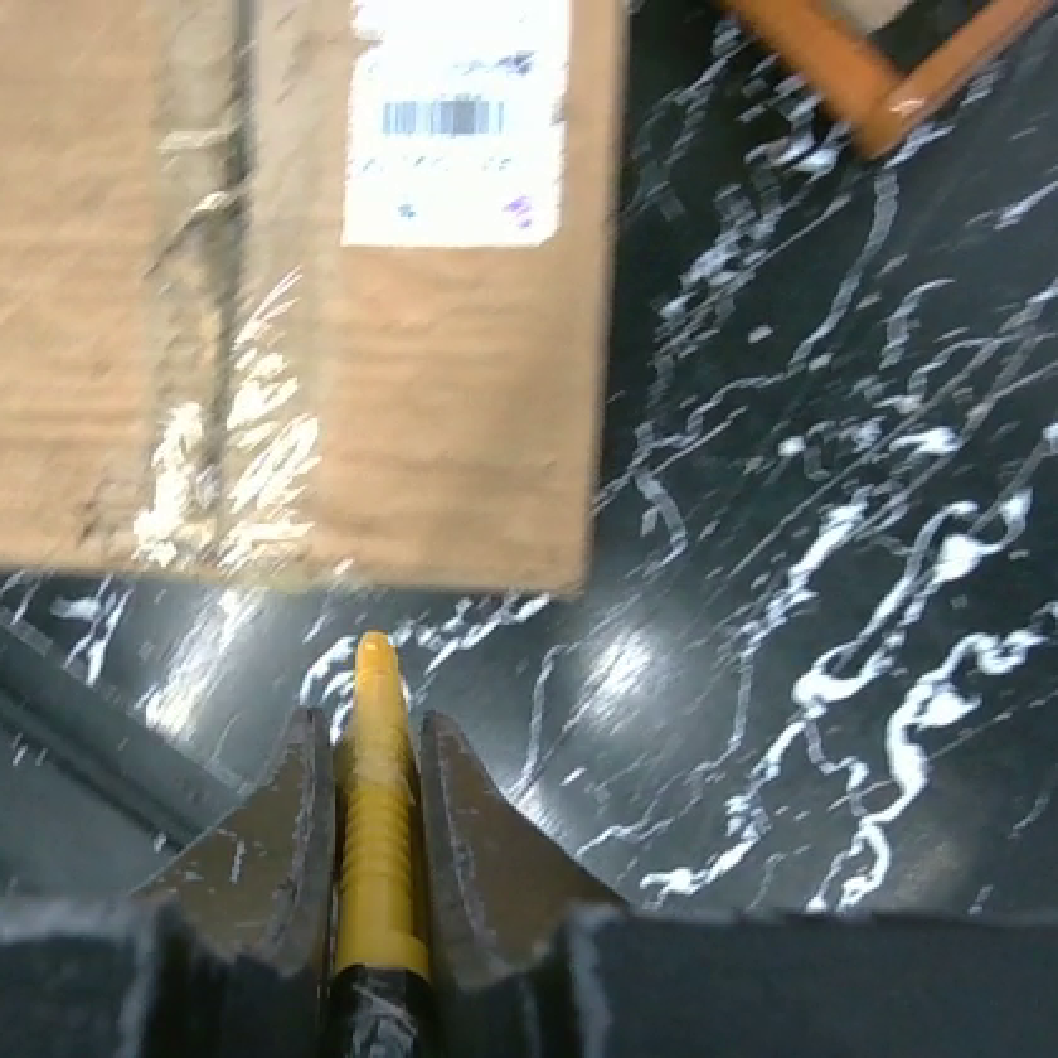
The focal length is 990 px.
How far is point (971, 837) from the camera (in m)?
0.402
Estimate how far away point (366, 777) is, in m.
0.124
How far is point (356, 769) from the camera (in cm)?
12.7
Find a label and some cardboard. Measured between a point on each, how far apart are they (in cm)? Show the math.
Label: at (457, 99), depth ~ 24.1 cm
Cardboard: at (195, 366), depth ~ 25.5 cm
Offset in the image plane ~ 9.2 cm
Depth offset = 25.5 - 24.1 = 1.4 cm
Straight-line distance = sqrt(offset in the image plane**2 + depth offset**2) = sqrt(9.2**2 + 1.4**2) = 9.3 cm
